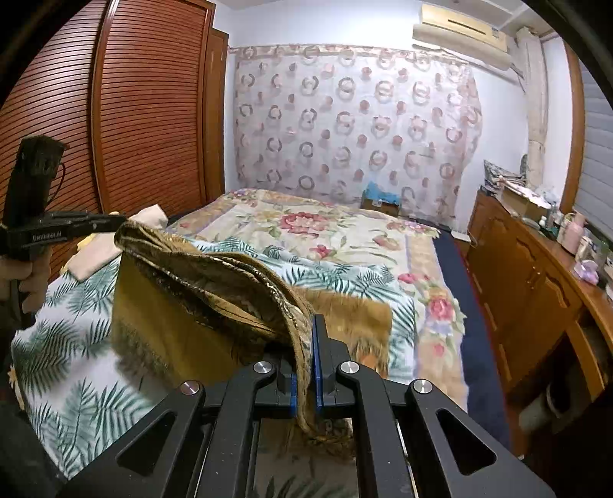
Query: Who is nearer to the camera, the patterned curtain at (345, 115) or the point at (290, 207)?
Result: The point at (290, 207).
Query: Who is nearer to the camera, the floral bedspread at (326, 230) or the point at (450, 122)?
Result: The floral bedspread at (326, 230).
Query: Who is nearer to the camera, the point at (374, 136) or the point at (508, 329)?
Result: The point at (508, 329).
